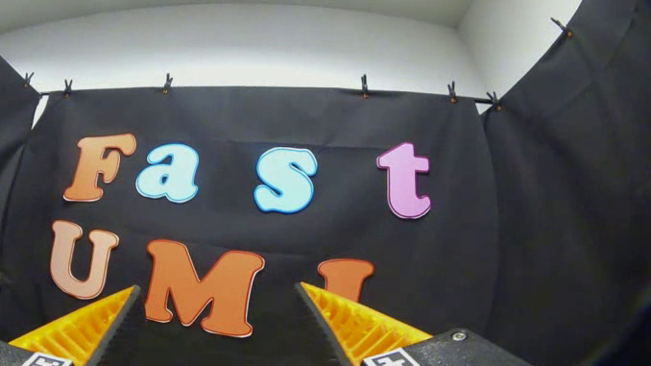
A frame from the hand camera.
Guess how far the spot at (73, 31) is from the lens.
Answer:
about 138.0 cm
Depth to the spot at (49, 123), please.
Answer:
about 78.3 cm
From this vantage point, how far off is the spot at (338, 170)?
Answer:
about 84.3 cm
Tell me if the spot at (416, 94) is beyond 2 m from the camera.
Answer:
no
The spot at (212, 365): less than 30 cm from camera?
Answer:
no
